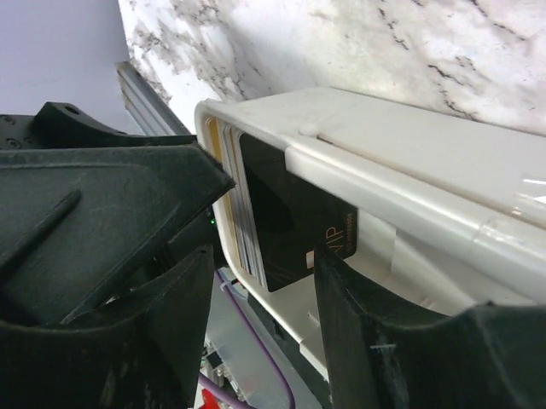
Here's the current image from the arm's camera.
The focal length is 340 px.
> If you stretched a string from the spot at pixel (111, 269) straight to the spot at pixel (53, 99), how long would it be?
45.8 centimetres
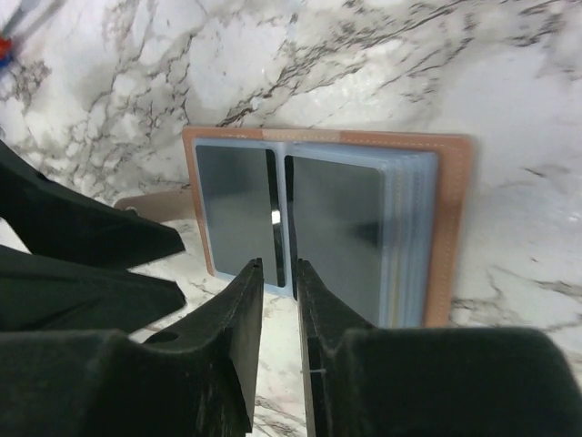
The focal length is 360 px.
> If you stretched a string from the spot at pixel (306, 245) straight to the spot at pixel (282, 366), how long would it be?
12.0 centimetres
